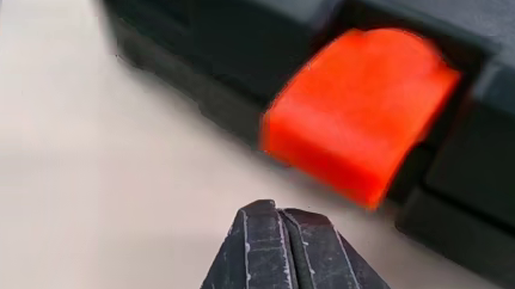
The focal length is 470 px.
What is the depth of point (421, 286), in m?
0.131
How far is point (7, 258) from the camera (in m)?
0.133
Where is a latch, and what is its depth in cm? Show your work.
Position in the image: (361, 111)
Endpoints: (302, 66), (417, 143)
Apparent size = √((417 - 302)² + (143 - 66)²) = 138 px
Physical size ≈ 2.9 cm
Distance from the camera = focal length × physical size / apparent size = 470 × 2.9 / 138 = 9.9 cm
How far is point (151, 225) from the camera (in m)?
0.143
